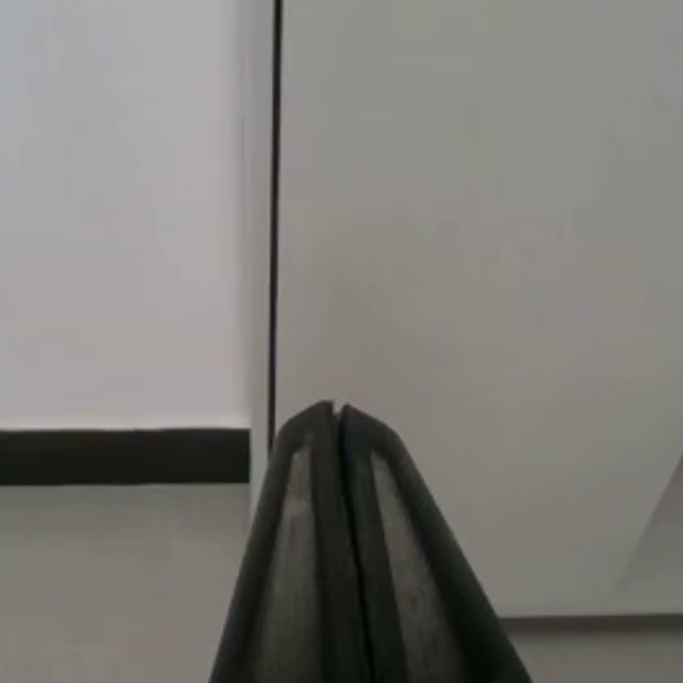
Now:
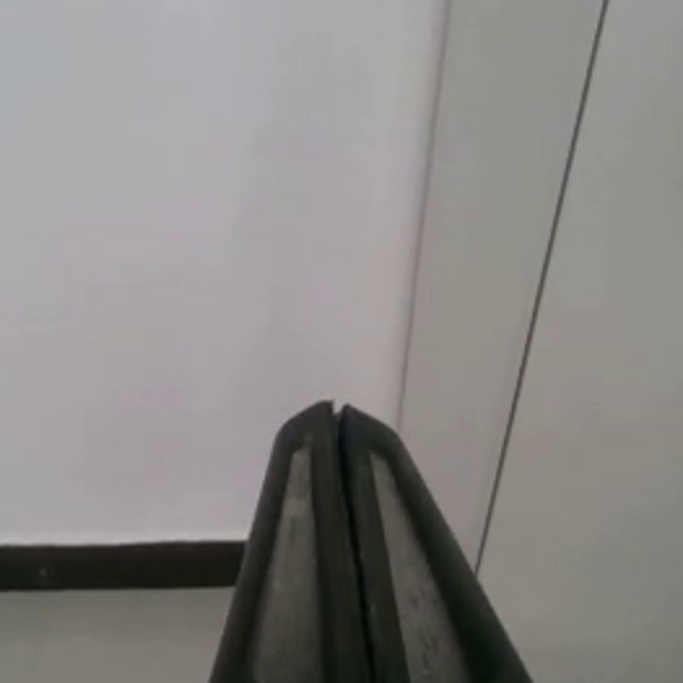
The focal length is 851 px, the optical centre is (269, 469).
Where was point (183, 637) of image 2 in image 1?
[15, 543]
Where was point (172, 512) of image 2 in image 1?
out of view
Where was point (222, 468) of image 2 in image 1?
[36, 343]
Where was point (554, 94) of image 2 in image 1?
out of view
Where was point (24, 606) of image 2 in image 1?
out of view
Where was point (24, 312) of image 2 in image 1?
out of view
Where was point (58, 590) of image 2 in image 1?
out of view
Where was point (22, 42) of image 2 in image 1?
out of view
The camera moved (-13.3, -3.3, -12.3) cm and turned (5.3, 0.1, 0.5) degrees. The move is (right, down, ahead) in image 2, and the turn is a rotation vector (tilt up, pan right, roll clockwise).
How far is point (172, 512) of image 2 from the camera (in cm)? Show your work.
Same point in image 1: out of view, so can't triangulate
Depth by eye ≈ 79.1 cm
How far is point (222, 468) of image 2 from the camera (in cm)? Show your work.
Same point in image 1: (36, 343)
Lens distortion: small
Corrected for the turn = (36, 343) rotated by (-5.3, -0.1, -0.5) degrees = (36, 425)
Shift in x = 36 - 222 = -186 px
Pixels from centre = 36 - 269 = -233 px
Depth = (focal length · move right - pixels from centre · move ahead) / shift = (851 · (-13.3) - (-233) · (-12.3)) / (-186) = (-11318.3 - 2865.9) / (-186) = -14184.2 / (-186) = 76.3 cm
